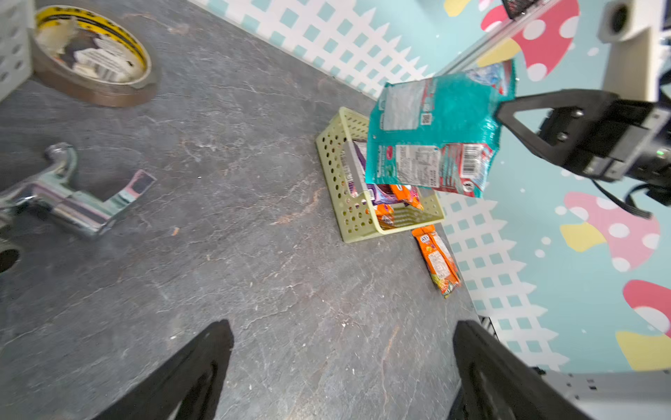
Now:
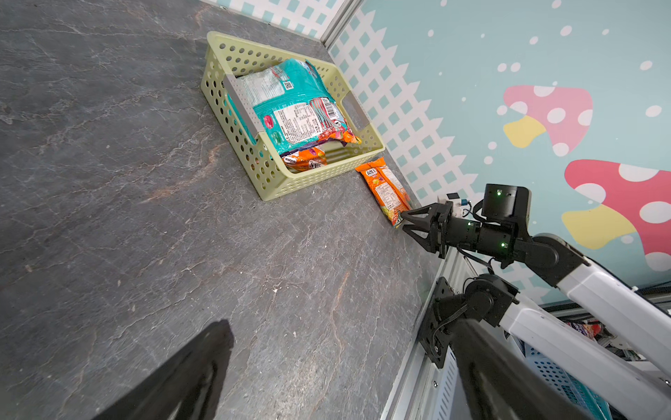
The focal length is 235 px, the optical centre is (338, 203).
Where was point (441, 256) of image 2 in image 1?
hidden
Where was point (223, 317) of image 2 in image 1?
[308, 336]
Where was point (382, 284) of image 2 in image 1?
[424, 348]
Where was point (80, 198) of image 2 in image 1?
[239, 213]
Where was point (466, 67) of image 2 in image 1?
[529, 164]
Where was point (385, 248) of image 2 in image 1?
[429, 313]
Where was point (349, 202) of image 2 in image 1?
[404, 259]
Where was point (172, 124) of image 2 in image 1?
[295, 166]
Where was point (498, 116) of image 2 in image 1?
[556, 215]
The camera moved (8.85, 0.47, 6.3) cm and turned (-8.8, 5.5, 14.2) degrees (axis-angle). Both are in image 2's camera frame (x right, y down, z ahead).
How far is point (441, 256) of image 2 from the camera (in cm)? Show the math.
Same point in image 1: hidden, so can't triangulate
Estimated depth ≈ 48.1 cm
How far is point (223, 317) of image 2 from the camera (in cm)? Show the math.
Same point in image 1: (308, 336)
Lens distortion: small, but non-square pixels can throw off triangulation
Estimated depth ≈ 24.8 cm
